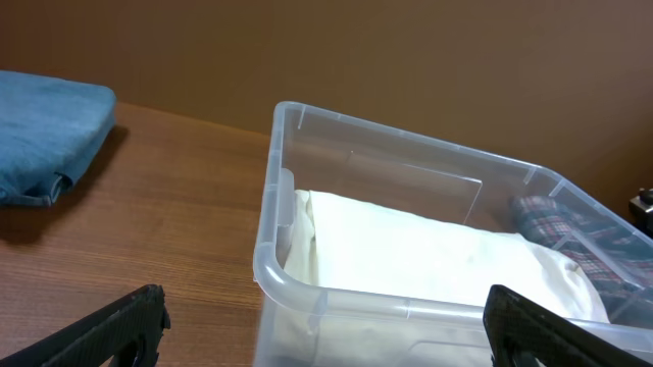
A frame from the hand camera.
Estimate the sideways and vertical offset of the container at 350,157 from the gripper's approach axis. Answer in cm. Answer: To center the container at 350,157 on the tool axis, the gripper moves 2.6 cm right and 7.7 cm down.
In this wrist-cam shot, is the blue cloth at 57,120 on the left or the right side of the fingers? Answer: Easy: left.
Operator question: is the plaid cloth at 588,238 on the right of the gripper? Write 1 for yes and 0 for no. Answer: 1
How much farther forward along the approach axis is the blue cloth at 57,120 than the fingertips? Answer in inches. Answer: Roughly 11.4 in.
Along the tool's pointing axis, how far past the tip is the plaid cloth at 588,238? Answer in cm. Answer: About 24.6 cm.
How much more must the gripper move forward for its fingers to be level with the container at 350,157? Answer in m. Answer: Still 0.307 m.
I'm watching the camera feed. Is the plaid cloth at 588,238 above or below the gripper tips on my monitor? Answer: In the image, the plaid cloth at 588,238 is above the gripper tips.
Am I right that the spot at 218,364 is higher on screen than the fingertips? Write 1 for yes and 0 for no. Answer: 0.
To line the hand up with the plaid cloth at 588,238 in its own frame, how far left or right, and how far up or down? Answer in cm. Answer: The in-plane displacement from the gripper axis to the plaid cloth at 588,238 amounts to 30.3 cm right and 15.2 cm down.
